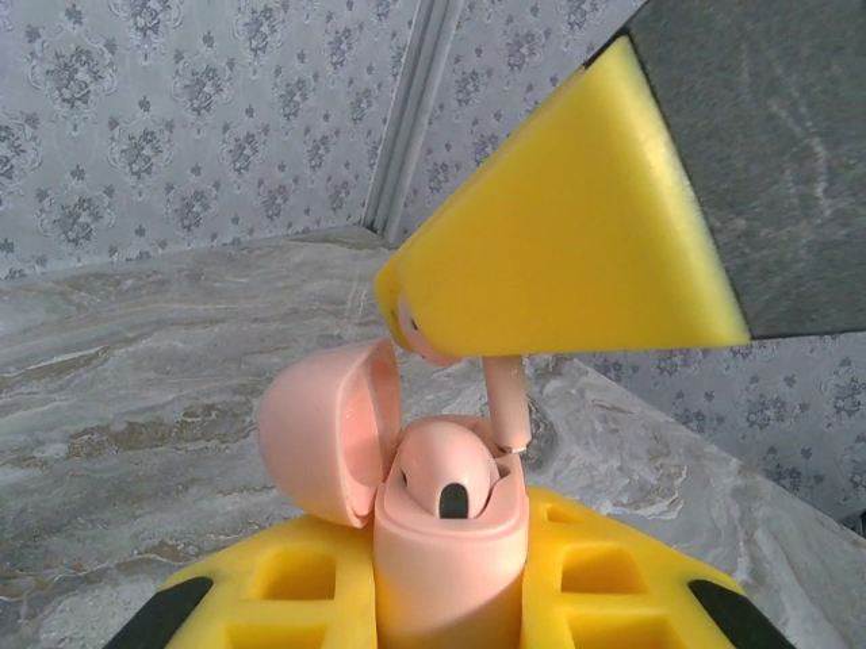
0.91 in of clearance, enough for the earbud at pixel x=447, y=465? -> yes
